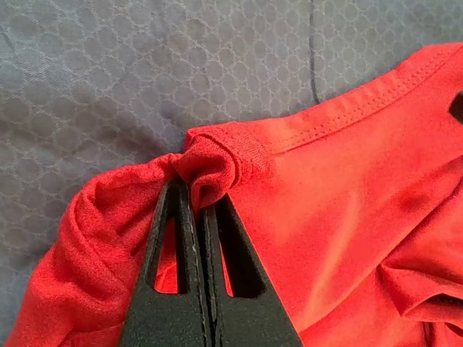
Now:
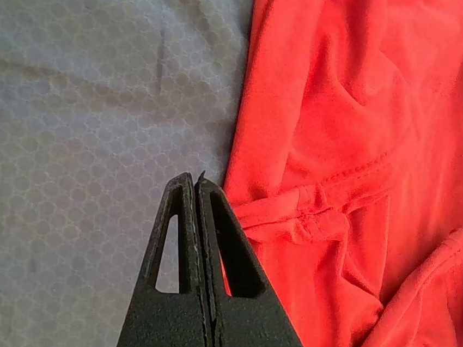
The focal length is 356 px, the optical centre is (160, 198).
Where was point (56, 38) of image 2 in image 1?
out of view
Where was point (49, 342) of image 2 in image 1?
out of view
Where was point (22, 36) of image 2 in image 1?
out of view
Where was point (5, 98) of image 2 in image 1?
out of view
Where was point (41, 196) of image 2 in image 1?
out of view
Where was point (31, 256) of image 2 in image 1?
out of view
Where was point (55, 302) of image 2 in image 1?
out of view
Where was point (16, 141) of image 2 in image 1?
out of view
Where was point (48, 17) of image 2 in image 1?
out of view
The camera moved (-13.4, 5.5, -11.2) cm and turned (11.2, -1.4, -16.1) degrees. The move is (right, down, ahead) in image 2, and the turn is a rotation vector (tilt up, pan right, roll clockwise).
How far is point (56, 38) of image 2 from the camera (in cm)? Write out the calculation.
Match in image 1: out of view, so can't triangulate
Depth ≈ 15.7 cm
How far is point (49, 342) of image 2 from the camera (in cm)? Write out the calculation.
Match in image 1: out of view, so can't triangulate
Depth ≈ 16.5 cm
